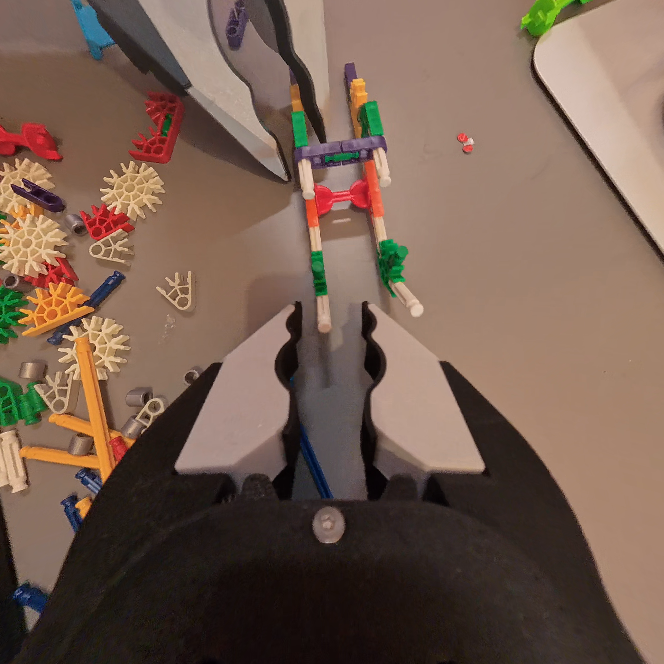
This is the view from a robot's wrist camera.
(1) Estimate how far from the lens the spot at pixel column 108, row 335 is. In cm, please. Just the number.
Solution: 16.3
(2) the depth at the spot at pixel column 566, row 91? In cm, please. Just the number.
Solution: 18.1
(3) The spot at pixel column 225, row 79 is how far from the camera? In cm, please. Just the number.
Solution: 12.6
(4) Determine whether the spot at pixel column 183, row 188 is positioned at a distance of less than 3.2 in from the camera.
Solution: no
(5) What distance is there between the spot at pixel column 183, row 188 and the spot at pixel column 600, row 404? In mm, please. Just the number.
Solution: 282
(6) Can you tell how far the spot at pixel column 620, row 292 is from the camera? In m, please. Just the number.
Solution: 0.164
